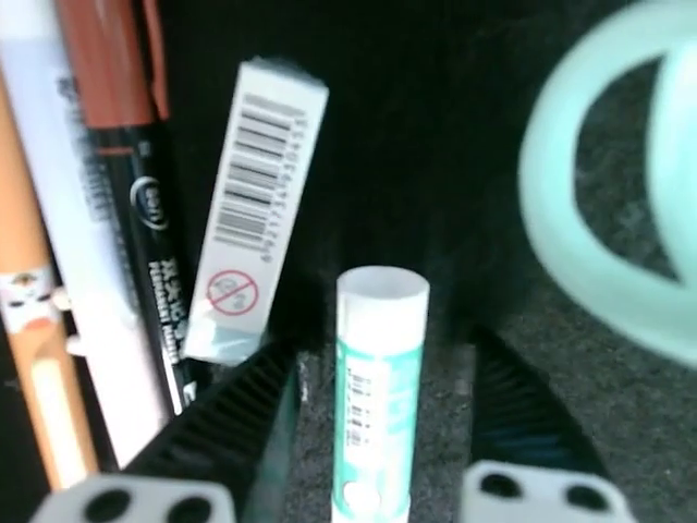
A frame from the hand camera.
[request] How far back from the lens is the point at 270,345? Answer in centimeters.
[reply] 12.4 centimetres.
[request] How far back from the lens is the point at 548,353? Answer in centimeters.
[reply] 13.5 centimetres.
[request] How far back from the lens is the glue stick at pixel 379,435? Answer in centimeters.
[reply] 11.3 centimetres.
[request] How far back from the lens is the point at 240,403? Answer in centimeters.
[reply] 9.9 centimetres.
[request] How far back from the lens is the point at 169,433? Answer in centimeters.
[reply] 9.1 centimetres.
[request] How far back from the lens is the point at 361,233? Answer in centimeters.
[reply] 12.2 centimetres.
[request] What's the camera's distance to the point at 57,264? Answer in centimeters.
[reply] 12.2 centimetres.
